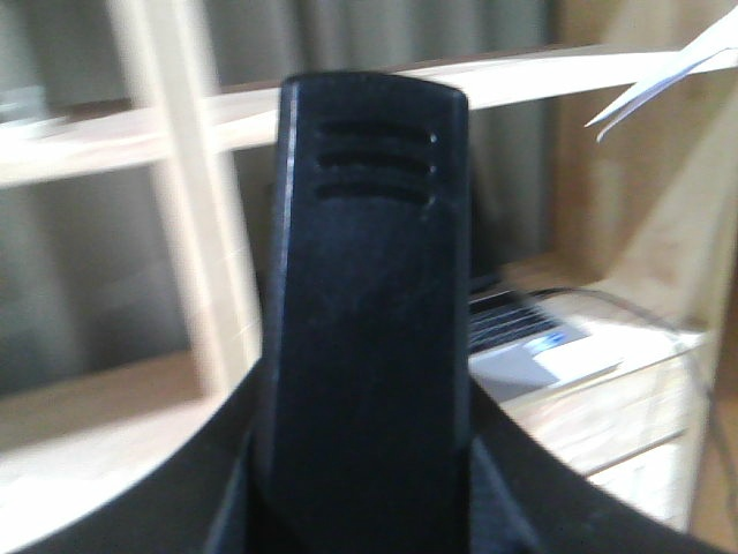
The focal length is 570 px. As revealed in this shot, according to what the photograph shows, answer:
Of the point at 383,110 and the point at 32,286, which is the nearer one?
the point at 383,110

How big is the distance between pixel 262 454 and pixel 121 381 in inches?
28.17

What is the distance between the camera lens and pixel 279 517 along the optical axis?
8.0cm

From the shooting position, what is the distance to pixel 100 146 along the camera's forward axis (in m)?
0.374

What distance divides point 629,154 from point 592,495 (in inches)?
31.64

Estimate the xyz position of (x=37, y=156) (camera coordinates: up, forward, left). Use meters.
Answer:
(0.061, 0.366, 0.203)

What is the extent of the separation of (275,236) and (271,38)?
710mm

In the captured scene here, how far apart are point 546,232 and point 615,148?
22.0 cm

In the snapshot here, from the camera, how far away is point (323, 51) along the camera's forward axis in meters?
0.770

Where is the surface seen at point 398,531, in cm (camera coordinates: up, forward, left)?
(-4.0, 8.2, -0.6)

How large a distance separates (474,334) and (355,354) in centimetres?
66.6

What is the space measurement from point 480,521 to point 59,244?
0.771m

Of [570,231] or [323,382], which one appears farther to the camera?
[570,231]

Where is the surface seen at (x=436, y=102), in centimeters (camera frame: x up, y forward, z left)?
(2.5, 9.5, -1.3)

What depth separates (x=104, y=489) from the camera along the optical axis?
0.550 meters

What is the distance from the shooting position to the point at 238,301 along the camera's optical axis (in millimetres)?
451

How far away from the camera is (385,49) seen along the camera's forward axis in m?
0.816

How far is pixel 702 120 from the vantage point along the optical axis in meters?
0.664

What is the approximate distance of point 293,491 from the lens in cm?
8.1

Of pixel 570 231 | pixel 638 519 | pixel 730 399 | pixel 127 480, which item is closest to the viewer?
pixel 638 519

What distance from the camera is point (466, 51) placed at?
86.0 cm

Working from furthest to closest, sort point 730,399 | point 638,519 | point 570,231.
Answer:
point 570,231 → point 730,399 → point 638,519
